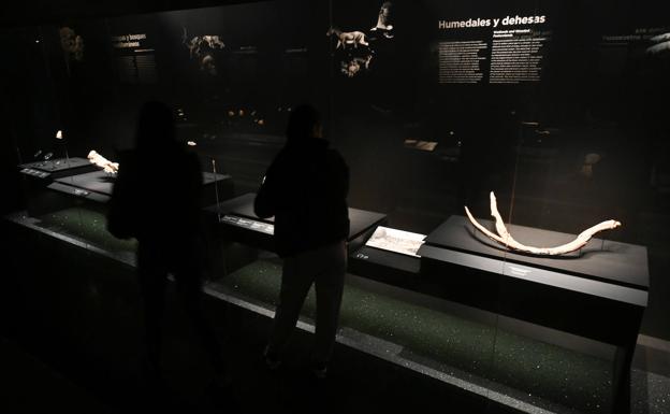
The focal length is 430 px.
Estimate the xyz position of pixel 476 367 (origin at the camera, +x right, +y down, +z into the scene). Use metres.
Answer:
(0.94, 1.06, 2.85)

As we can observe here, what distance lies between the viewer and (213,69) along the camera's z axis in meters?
3.20

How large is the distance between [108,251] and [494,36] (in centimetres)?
394

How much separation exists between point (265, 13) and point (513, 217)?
2379mm

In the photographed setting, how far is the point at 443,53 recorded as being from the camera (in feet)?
10.2

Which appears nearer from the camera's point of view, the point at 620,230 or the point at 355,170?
the point at 620,230

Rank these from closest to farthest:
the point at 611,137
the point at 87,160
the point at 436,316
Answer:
the point at 611,137
the point at 436,316
the point at 87,160

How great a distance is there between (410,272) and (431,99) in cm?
132

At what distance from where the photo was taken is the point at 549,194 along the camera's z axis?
3078 millimetres

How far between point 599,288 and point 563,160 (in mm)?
962

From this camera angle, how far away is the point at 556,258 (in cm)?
273

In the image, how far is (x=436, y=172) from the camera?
135 inches

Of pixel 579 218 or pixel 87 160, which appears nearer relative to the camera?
pixel 579 218

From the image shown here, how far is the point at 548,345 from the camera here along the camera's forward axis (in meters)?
3.06

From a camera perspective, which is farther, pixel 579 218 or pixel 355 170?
pixel 355 170

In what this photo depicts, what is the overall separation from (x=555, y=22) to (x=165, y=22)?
2.64 m

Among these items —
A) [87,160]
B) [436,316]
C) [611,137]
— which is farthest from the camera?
[87,160]

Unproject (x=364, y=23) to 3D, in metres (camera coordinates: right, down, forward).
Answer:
(0.23, -1.43, 3.34)

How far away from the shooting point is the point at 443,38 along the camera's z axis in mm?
3082

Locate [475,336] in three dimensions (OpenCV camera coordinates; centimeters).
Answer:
(104, 96, 320)

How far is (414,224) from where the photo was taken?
3713 millimetres

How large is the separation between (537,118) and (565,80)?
29 cm

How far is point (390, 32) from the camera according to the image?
3293mm
